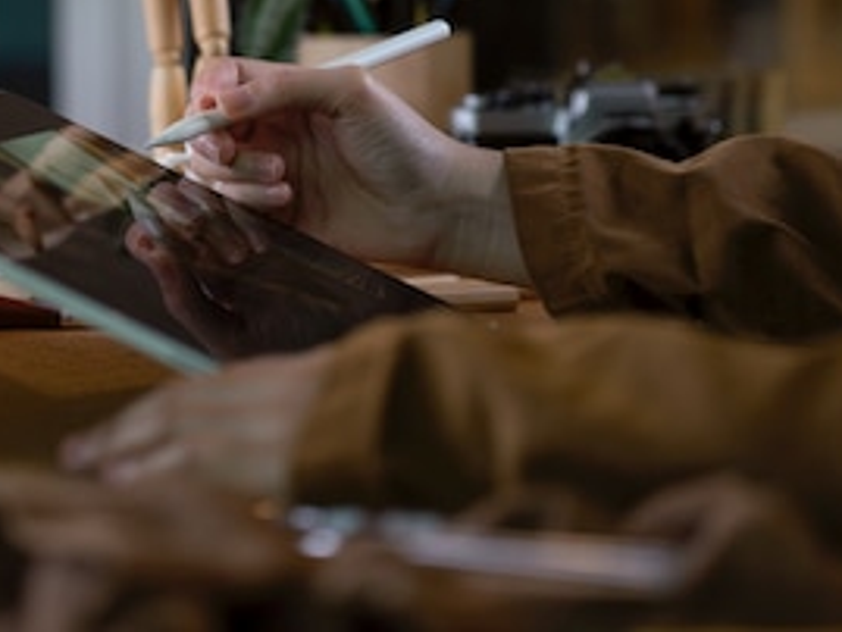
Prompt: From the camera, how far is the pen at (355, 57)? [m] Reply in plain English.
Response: I'd estimate 1.62 m.

